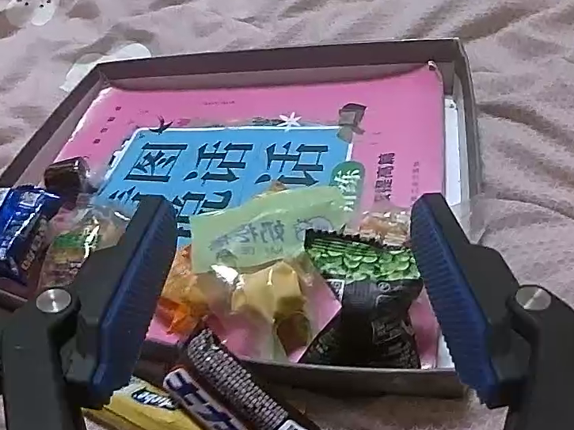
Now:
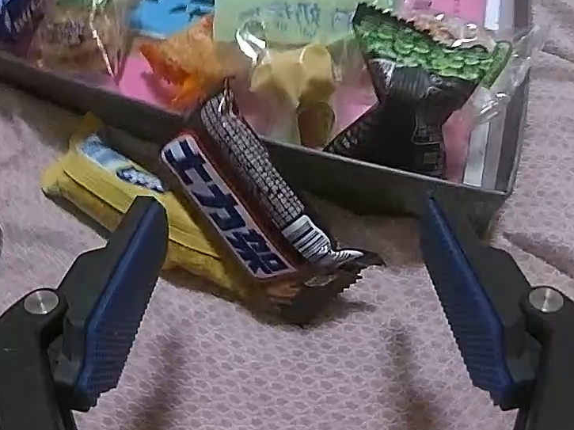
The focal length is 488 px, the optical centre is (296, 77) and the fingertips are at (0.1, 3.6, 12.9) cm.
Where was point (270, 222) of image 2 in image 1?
out of view
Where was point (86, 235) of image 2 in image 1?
out of view
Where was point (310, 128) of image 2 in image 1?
[292, 332]
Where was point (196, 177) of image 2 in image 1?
[195, 400]
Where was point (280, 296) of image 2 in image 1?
out of view
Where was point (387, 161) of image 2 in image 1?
[356, 361]
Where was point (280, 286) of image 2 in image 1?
out of view
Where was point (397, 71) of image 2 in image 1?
[348, 288]
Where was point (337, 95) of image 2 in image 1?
[310, 300]
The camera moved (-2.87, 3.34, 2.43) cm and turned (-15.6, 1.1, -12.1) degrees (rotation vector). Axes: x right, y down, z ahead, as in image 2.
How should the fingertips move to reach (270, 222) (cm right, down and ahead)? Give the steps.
Same point in image 1: out of view, so can't triangulate
Depth ≈ 13.8 cm
Right of the camera = (x - centre x) * depth / focal length = (270 - 296) * 13.8 / 488 = -0.7 cm
Down from the camera = (y - centre y) * depth / focal length = (222 - 77) * 13.8 / 488 = 4.1 cm
Offset = (right, down, depth) - fingertips = (-0.7, 4.1, 13.8) - (0.1, 3.6, 12.9) = (-0.8, 0.5, 0.9) cm
Between the fingers? maybe
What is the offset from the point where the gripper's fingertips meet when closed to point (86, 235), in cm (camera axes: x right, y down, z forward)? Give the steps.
Same point in image 1: out of view, so can't triangulate
Depth ≈ 17.2 cm
Right of the camera ≈ -8.3 cm
Down from the camera ≈ 6.2 cm
Offset = (right, down, depth) - fingertips = (-8.3, 6.2, 17.2) - (0.1, 3.6, 12.9) = (-8.4, 2.6, 4.3) cm
Between the fingers? no
